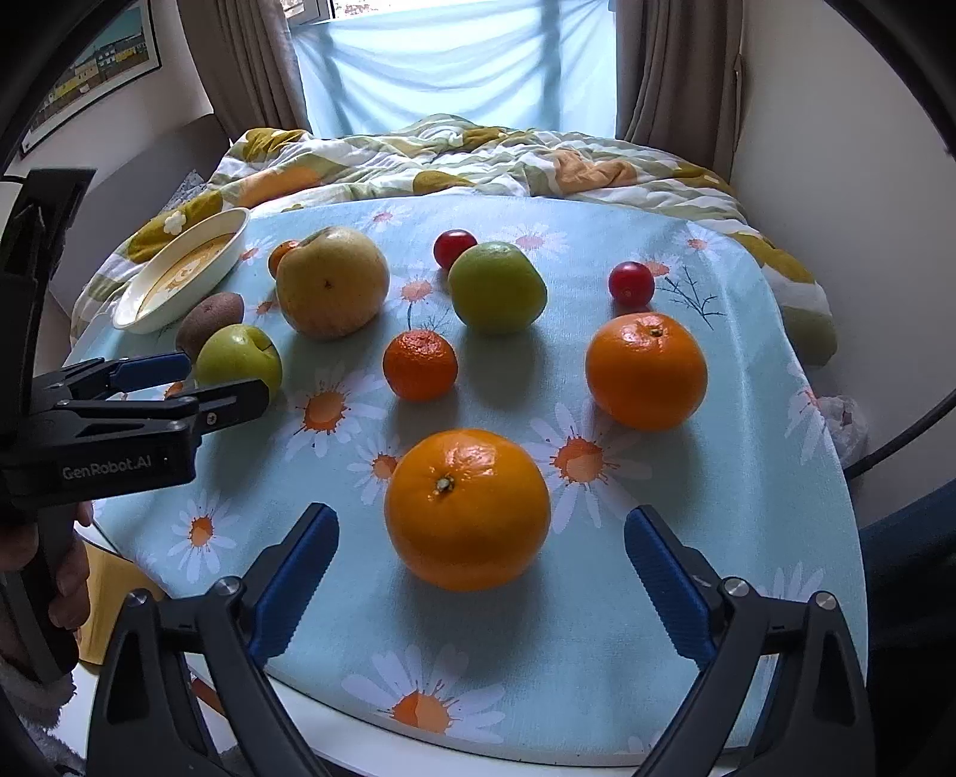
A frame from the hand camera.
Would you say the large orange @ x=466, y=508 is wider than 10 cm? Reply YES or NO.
NO
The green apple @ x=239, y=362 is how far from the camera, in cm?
16.0 cm
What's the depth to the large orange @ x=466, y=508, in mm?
105 mm
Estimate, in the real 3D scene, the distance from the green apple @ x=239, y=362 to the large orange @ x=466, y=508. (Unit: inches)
5.6 in
